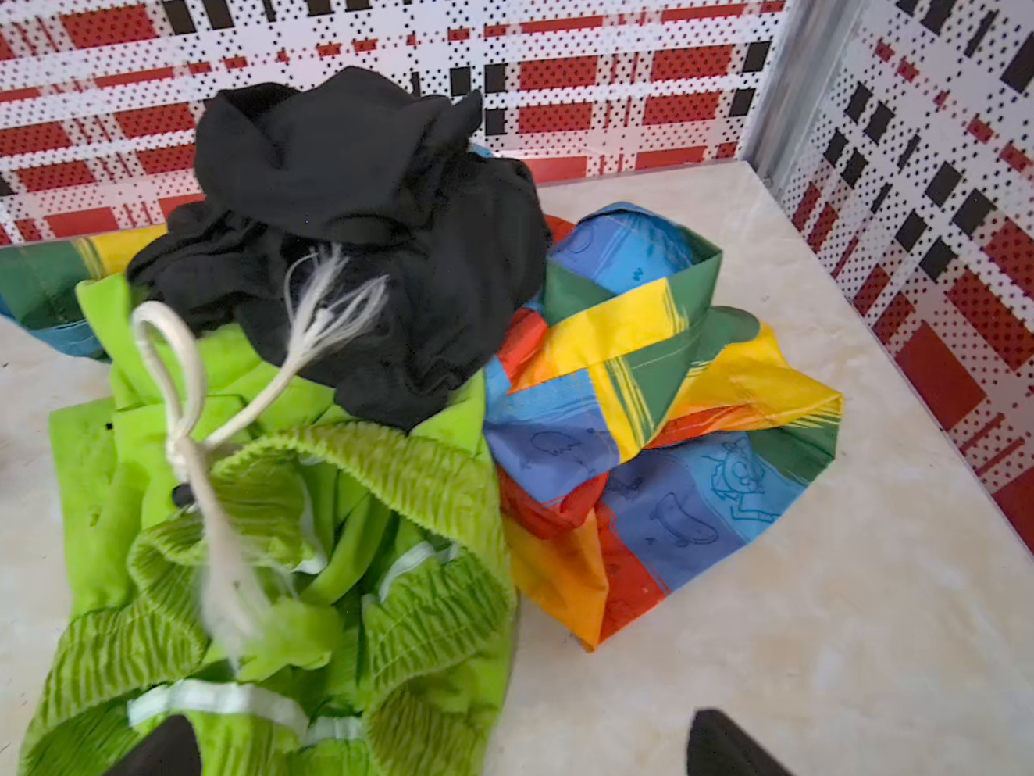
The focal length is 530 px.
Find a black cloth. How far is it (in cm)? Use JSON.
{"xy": [343, 161], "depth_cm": 20.3}
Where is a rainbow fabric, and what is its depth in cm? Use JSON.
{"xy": [655, 490], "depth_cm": 29.0}
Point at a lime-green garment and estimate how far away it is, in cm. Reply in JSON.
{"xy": [395, 601], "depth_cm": 22.6}
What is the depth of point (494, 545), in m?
0.190
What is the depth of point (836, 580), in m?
0.277
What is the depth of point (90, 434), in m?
0.354
